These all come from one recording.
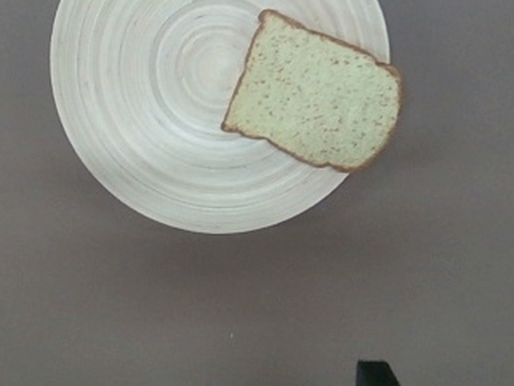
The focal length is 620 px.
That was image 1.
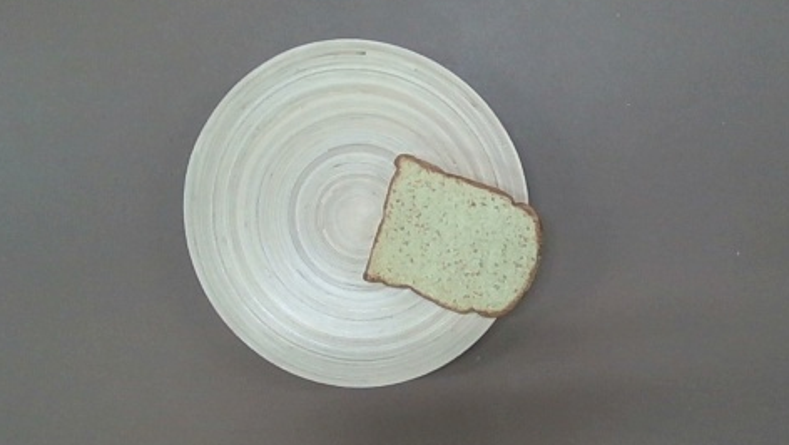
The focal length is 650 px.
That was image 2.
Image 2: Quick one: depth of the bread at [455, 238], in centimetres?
about 54.5 centimetres
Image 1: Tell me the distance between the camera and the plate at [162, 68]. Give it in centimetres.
about 57.6 centimetres
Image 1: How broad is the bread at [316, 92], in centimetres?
about 13.8 centimetres
